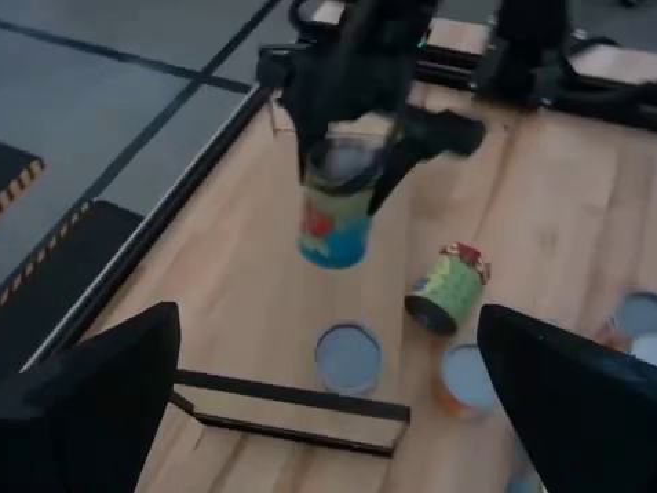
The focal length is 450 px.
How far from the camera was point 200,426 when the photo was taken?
461 millimetres

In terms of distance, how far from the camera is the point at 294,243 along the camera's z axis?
537 mm

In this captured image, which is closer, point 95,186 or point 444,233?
point 444,233

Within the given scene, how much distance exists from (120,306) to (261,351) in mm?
212

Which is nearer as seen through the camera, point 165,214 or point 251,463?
point 251,463

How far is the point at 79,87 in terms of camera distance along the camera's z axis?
2.220 metres

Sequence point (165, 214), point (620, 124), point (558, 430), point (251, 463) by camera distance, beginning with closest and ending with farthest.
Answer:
1. point (558, 430)
2. point (251, 463)
3. point (165, 214)
4. point (620, 124)

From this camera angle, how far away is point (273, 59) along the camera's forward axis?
34.9 centimetres

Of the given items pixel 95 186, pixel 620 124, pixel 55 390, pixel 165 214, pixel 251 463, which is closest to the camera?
pixel 55 390

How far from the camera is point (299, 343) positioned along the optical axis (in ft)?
1.526

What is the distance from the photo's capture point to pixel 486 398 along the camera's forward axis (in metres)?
0.424

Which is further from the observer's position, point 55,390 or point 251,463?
point 251,463

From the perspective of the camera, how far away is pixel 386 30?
297 mm

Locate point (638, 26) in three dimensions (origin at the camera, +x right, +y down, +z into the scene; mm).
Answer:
(1399, -995, 2112)

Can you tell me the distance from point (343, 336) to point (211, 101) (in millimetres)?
1948

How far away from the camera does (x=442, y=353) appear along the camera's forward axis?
49.8 centimetres

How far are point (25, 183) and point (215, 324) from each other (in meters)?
1.865

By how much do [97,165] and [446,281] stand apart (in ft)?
6.161

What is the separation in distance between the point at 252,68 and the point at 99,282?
75.80 inches

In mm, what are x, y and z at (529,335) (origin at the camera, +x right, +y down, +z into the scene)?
(40, 18, 91)

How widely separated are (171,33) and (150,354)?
9.058 feet

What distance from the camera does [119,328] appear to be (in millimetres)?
86

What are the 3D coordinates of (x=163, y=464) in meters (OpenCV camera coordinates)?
(-0.169, 0.223, 0.440)
